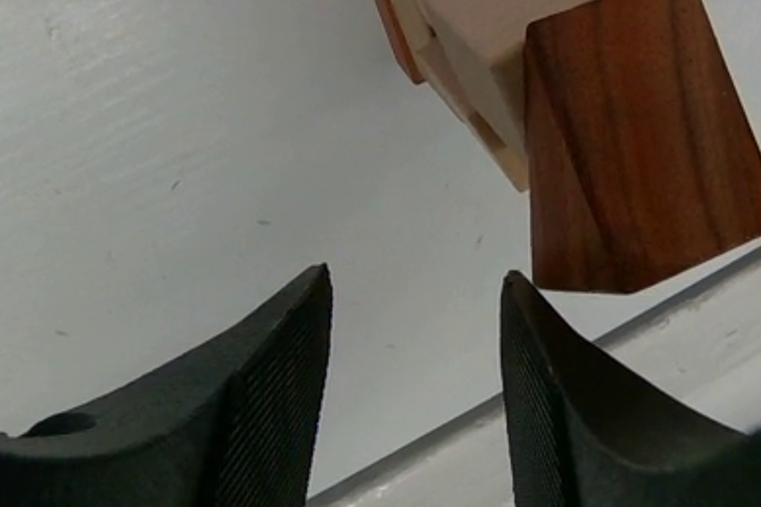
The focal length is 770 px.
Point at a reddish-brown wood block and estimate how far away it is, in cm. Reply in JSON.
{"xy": [650, 179], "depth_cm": 11.2}
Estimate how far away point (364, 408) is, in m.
0.34
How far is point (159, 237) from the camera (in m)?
0.23
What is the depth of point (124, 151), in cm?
21.3
